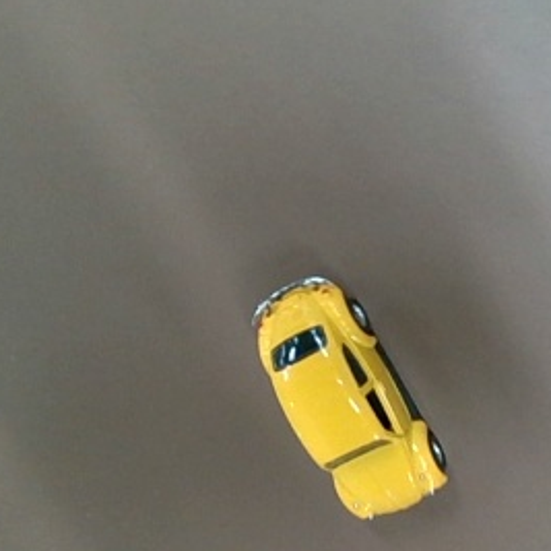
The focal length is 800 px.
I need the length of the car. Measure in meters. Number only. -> 0.107
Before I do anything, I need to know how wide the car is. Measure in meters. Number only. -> 0.051
